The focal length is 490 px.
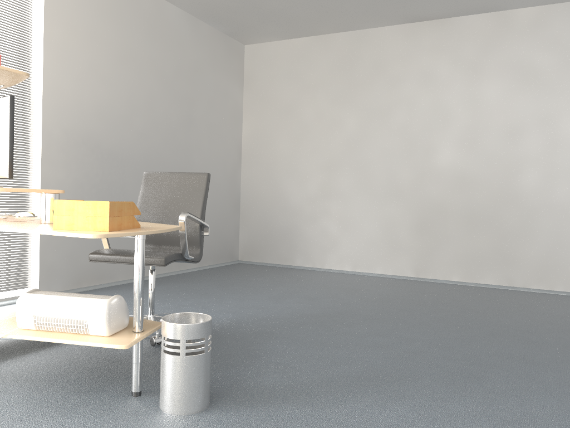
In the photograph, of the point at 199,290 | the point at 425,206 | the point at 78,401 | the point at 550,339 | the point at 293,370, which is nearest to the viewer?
the point at 78,401

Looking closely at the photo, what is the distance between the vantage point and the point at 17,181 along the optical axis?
3.95 metres

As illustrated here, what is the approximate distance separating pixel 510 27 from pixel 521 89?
2.25 ft

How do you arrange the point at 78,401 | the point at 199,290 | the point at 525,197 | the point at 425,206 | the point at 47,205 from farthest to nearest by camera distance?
the point at 425,206 → the point at 525,197 → the point at 199,290 → the point at 47,205 → the point at 78,401

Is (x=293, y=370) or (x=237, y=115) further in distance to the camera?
(x=237, y=115)

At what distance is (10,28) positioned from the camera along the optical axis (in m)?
3.86

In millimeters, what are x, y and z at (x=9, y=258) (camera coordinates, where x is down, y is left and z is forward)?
(356, 2189, 3925)

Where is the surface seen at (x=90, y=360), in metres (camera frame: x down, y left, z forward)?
(0.77, 1.02, 2.60)

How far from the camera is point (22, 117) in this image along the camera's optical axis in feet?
13.0

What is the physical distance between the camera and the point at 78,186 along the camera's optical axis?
4400mm

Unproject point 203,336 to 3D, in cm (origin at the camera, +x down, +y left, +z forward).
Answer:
(50, 33, 201)

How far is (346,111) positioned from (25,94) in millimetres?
3586

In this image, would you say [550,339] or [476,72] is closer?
[550,339]

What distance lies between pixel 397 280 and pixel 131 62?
12.2 feet

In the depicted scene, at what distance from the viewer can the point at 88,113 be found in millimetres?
4465

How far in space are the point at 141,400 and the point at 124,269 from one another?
9.88ft

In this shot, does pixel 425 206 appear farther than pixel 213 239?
No

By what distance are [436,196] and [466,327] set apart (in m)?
2.37

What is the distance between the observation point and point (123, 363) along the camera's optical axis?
2568 millimetres

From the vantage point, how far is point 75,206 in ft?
6.23

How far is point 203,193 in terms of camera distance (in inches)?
130

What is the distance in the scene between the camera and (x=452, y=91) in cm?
556

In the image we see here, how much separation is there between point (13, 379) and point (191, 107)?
4.03m
